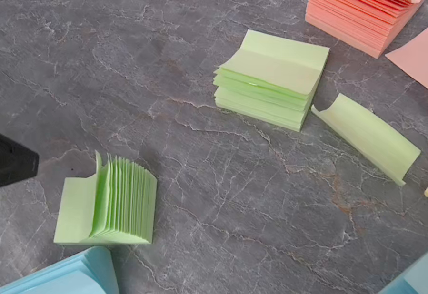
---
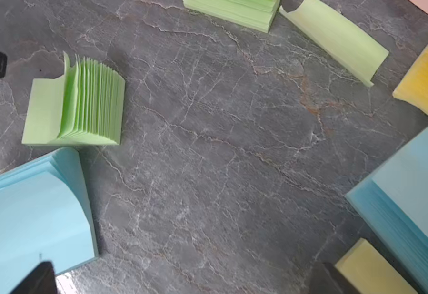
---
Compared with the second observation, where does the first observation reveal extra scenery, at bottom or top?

top

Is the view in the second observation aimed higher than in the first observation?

no

